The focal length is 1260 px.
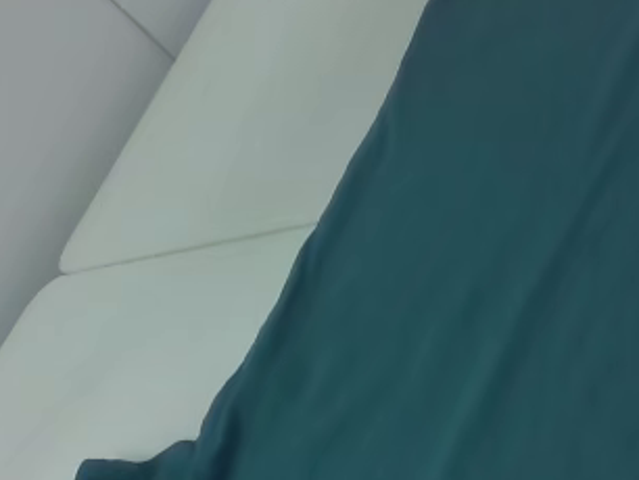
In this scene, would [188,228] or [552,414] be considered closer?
[552,414]

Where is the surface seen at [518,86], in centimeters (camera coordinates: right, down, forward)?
(9.1, -7.0, 59.2)

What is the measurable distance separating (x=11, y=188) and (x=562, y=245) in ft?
1.837

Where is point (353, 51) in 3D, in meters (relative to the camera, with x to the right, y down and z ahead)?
(0.021, -0.114, 0.771)

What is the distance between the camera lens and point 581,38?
58.2 cm

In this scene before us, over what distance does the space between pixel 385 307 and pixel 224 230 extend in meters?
0.210

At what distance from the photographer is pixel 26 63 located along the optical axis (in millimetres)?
959

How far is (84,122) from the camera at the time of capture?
988 mm

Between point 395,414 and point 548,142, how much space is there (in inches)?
5.38

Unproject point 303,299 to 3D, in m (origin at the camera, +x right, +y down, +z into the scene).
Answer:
(-0.007, 0.029, 0.608)

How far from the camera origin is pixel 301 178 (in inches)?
28.16

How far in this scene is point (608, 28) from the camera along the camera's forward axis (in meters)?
0.570

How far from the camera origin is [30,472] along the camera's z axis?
2.404 feet

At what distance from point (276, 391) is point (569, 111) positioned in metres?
0.178

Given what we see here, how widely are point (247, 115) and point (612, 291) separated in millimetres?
419

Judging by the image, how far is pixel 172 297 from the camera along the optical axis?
74.2 cm

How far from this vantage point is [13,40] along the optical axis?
95.4 centimetres

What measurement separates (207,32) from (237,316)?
395 mm

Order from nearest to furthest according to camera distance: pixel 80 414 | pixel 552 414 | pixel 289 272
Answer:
pixel 552 414, pixel 289 272, pixel 80 414

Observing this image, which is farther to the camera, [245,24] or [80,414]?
[245,24]

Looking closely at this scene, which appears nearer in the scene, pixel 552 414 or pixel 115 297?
pixel 552 414

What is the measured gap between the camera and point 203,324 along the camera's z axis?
0.690 metres

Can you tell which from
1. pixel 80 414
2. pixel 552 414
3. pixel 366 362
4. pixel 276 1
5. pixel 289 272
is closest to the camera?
pixel 552 414
